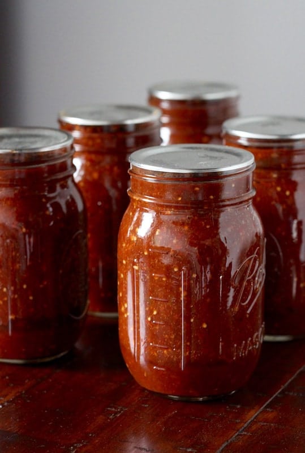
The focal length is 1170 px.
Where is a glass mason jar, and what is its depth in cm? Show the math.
Location: (190, 271)
Opposite edges: (190, 144), (190, 398)
Apparent span = 398 - 144 = 254 px
Actual span ≈ 13.6 cm
Distance from the camera = focal length * actual span / apparent span = 1170 * 13.6 / 254 = 62.6 cm
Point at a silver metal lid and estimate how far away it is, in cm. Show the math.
Location: (192, 158)
Opposite edges: (129, 158), (253, 159)
Apparent span = sqrt((253 - 129)^2 + (159 - 158)^2) = 124 px
Actual span ≈ 6.7 cm
Distance from the camera = focal length * actual span / apparent span = 1170 * 6.7 / 124 = 63.2 cm
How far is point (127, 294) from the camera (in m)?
0.642
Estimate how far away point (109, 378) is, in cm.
66.5
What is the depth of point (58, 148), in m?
0.663
